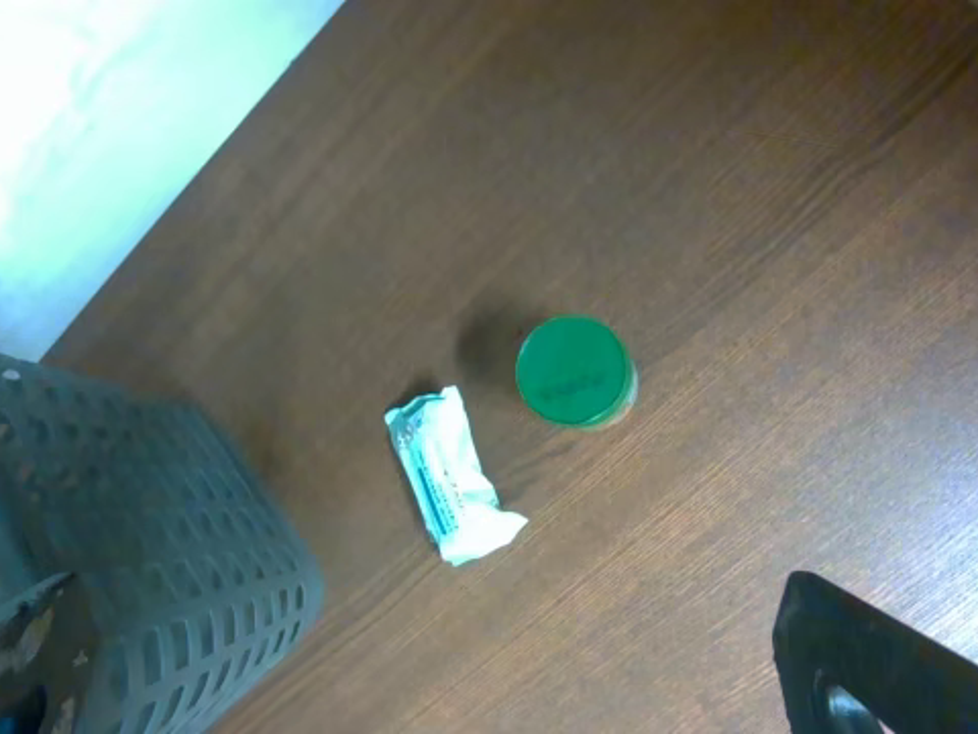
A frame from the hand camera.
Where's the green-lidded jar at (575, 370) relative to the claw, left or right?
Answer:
right
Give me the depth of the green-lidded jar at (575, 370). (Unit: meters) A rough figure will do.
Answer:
0.39
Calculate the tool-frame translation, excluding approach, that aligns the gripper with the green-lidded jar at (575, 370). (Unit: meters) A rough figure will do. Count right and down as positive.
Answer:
[0.08, 0.09]
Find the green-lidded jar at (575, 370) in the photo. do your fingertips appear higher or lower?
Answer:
lower
